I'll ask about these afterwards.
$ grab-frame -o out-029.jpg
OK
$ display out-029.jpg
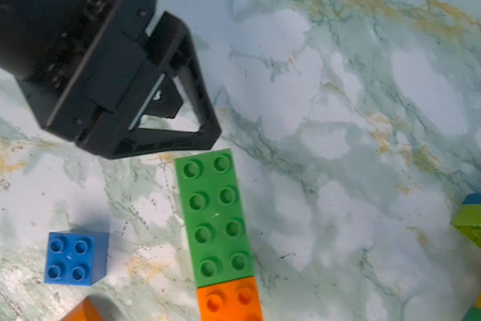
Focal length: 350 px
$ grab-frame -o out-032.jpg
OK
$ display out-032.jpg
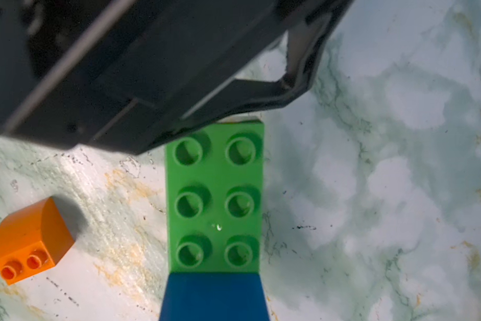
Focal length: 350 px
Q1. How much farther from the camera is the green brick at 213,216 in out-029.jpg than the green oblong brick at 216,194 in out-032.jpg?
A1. 74 mm

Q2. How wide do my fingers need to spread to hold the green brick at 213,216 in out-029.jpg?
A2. 32 mm

